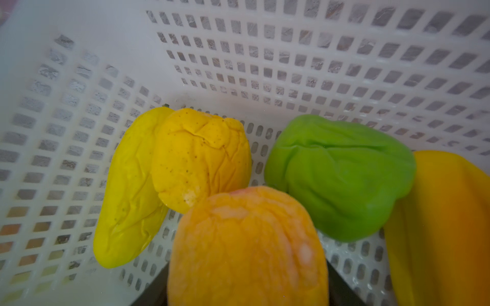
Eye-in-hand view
Q: From the camera's view, a person staring at the green fruit located at (339, 177) hears 'look at the peach-orange fruit located at (246, 246)'. Which way do they turn, right or left? Return JSON.
A: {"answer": "left"}
Q: Suppose a fan blew on the green fruit located at (339, 177) from the side that faces away from the centre of the picture. Which way would it get pushed, right or left? Return JSON.
A: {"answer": "left"}
